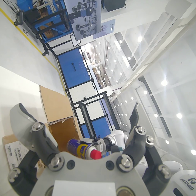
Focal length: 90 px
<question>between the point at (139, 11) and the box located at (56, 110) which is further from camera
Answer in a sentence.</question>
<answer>From the camera's viewpoint, the farther of the point at (139, 11) and the box located at (56, 110) is the point at (139, 11).</answer>
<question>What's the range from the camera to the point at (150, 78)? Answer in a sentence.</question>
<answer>The camera sees the point at (150, 78) at a depth of 5.17 meters.</answer>
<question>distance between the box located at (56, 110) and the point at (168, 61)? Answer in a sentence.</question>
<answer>The actual distance between the box located at (56, 110) and the point at (168, 61) is close to 5.68 meters.</answer>
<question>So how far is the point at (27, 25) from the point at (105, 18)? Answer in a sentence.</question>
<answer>From the point at (27, 25) to the point at (105, 18) it is 2.46 meters.</answer>
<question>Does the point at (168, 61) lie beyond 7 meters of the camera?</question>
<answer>nope</answer>
